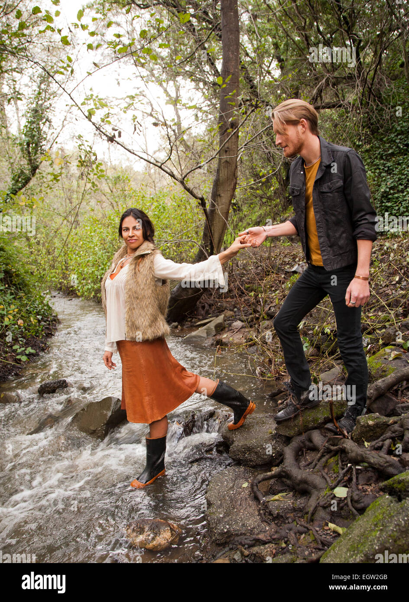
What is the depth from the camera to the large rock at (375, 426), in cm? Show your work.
Opposite edges: (356, 423), (399, 419)
Real size parallel to the image plane ≈ 31.0 cm
Size in the image = √((399 − 356)² + (423 − 419)²) = 43 px
Focal length ≈ 370 px
Distance = focal length × real size ÷ size in the image = 370 × 31.0 ÷ 43 = 266.7 cm
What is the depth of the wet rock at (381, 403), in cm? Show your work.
Opposite edges: (390, 394), (378, 414)
Real size parallel to the image plane ≈ 19.2 cm
Size in the image = √((390 − 378)² + (414 − 394)²) = 23 px
Distance = focal length × real size ÷ size in the image = 370 × 19.2 ÷ 23 = 308.9 cm
